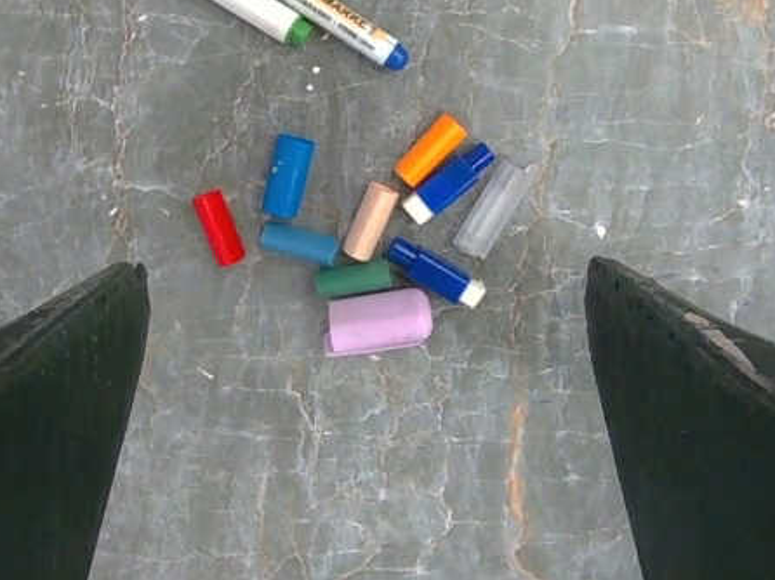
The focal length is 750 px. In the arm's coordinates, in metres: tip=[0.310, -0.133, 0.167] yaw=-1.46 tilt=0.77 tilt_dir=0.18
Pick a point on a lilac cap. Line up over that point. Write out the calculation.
Lilac cap: at (379, 320)
Where the gripper would land: (394, 183)
Gap right in the image ≈ -0.005 m
Gap up in the image ≈ -0.051 m
Image right, in the arm's axes = (cos(yaw), sin(yaw)) = (cos(-1.46), sin(-1.46)) = (0.111, -0.994)
Image up, in the arm's axes = (-sin(yaw), cos(yaw)) = (0.994, 0.111)
Move = gap right · image right + gap up · image up = -0.005 · (0.111, -0.994) + (-0.051) · (0.994, 0.111) = (-0.051, -0.001) m
Goal = tip + move = (0.310, -0.133) + (-0.051, -0.001) = (0.259, -0.134) m
Length of the move = √((-0.051)² + (-0.001)²) = 0.051 m
Lined up before the move (within 0.02 m)? 0.051 ≥ 0.02, so no
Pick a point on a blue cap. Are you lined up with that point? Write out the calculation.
Blue cap: at (292, 146)
Where the gripper would land: (394, 183)
Gap right in the image ≈ -0.038 m
Gap up in the image ≈ 0.016 m
Image right, in the arm's axes = (cos(yaw), sin(yaw)) = (cos(-1.46), sin(-1.46)) = (0.111, -0.994)
Image up, in the arm's axes = (-sin(yaw), cos(yaw)) = (0.994, 0.111)
Move = gap right · image right + gap up · image up = -0.038 · (0.111, -0.994) + 0.016 · (0.994, 0.111) = (0.012, 0.040) m
Goal = tip + move = (0.310, -0.133) + (0.012, 0.040) = (0.322, -0.093) m
Length of the move = √(0.012² + 0.040²) = 0.042 m
Lined up (within 0.02 m)? 0.042 ≥ 0.02, so no
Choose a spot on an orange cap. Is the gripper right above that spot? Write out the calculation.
Orange cap: at (445, 132)
Where the gripper would land: (394, 183)
Gap right in the image ≈ 0.020 m
Gap up in the image ≈ 0.021 m
Image right, in the arm's axes = (cos(yaw), sin(yaw)) = (cos(-1.46), sin(-1.46)) = (0.111, -0.994)
Image up, in the arm's axes = (-sin(yaw), cos(yaw)) = (0.994, 0.111)
Move = gap right · image right + gap up · image up = 0.020 · (0.111, -0.994) + 0.021 · (0.994, 0.111) = (0.023, -0.018) m
Goal = tip + move = (0.310, -0.133) + (0.023, -0.018) = (0.333, -0.151) m
Length of the move = √(0.023² + (-0.018)²) = 0.029 m
Lined up (within 0.02 m)? 0.029 ≥ 0.02, so no
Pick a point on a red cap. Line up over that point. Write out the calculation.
Red cap: at (211, 207)
Where the gripper would land: (394, 183)
Gap right in the image ≈ -0.072 m
Gap up in the image ≈ -0.008 m
Image right, in the arm's axes = (cos(yaw), sin(yaw)) = (cos(-1.46), sin(-1.46)) = (0.111, -0.994)
Image up, in the arm's axes = (-sin(yaw), cos(yaw)) = (0.994, 0.111)
Move = gap right · image right + gap up · image up = -0.072 · (0.111, -0.994) + (-0.008) · (0.994, 0.111) = (-0.016, 0.071) m
Goal = tip + move = (0.310, -0.133) + (-0.016, 0.071) = (0.294, -0.062) m
Length of the move = √((-0.016)² + 0.071²) = 0.073 m
Lined up before the move (within 0.02 m)? 0.073 ≥ 0.02, so no
